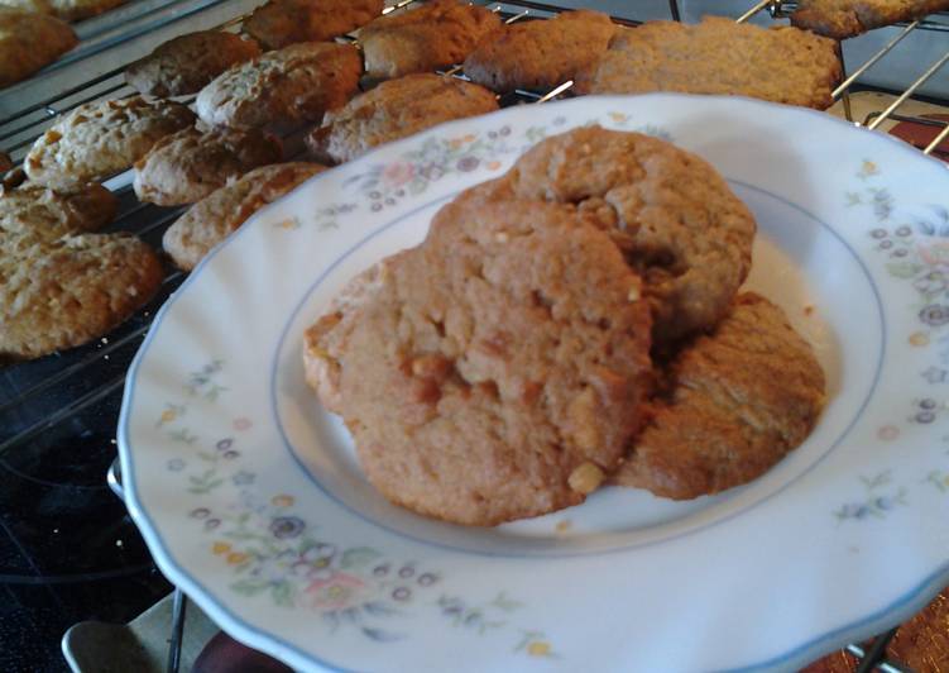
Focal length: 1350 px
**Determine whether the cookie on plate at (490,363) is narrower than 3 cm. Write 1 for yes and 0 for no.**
0

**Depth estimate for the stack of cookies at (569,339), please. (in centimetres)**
about 27.7 cm

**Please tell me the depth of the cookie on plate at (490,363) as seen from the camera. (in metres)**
about 0.281 m

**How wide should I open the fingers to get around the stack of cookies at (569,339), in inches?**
about 3.9 in

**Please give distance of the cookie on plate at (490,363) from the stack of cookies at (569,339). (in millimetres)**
about 17 mm

